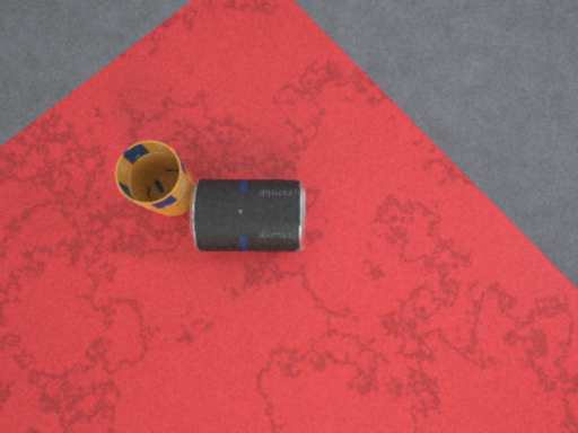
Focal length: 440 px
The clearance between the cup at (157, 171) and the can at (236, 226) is 0.006 m.
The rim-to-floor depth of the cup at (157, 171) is 0.086 m.
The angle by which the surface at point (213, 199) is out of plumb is 75°.
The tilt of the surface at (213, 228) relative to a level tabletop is 30°.
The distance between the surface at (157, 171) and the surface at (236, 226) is 0.129 m.
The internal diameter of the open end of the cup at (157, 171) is 0.058 m.
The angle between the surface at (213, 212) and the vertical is 84°.
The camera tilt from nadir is 10°.
